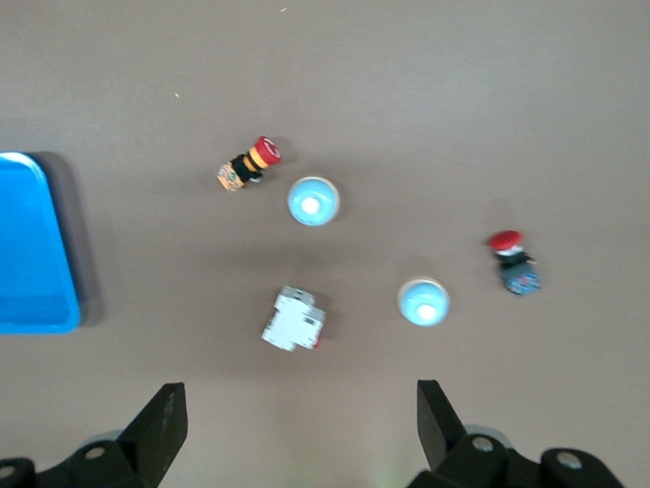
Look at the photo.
<question>Find out if the spot at pixel [545, 442] is farther than 1 meter from the camera
(Y/N)</question>
<answer>N</answer>
<question>From the camera, how far is the spot at pixel [537, 279]?</question>
<answer>0.510 meters</answer>
<question>Okay, the red-capped button at [247, 164] versus the spot at pixel [134, 361]: which one's closer to the camera?</question>
<answer>The red-capped button at [247, 164]</answer>
<question>how far away is the white breaker at [295, 319] from the camera in this shot</question>
<answer>0.527 meters</answer>
<question>Depth comparison between the spot at pixel [86, 123] and the spot at pixel [185, 332]: which is farther?</question>
<answer>The spot at pixel [185, 332]</answer>
<question>distance camera the spot at pixel [537, 434]</question>
<answer>0.579 meters</answer>
<question>How much distance separates the camera from the spot at pixel [631, 414]?</question>
<answer>0.553 meters</answer>
